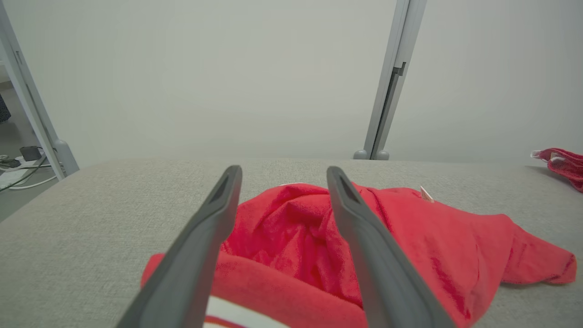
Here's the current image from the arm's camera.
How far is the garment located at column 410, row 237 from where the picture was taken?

Relative to the camera, the garment located at column 410, row 237 sits at a depth of 6.4 in.

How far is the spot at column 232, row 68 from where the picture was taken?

Relative to the camera, the spot at column 232, row 68 sits at a depth of 23.3 in.

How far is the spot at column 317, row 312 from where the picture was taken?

Relative to the camera, the spot at column 317, row 312 sits at a depth of 4.6 in.

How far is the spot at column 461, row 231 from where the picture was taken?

Relative to the camera, the spot at column 461, row 231 sits at a depth of 6.8 in.

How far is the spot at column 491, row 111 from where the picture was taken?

Relative to the camera, the spot at column 491, row 111 sits at a depth of 25.4 in.

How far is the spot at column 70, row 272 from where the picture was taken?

Relative to the camera, the spot at column 70, row 272 sits at a depth of 7.7 in.

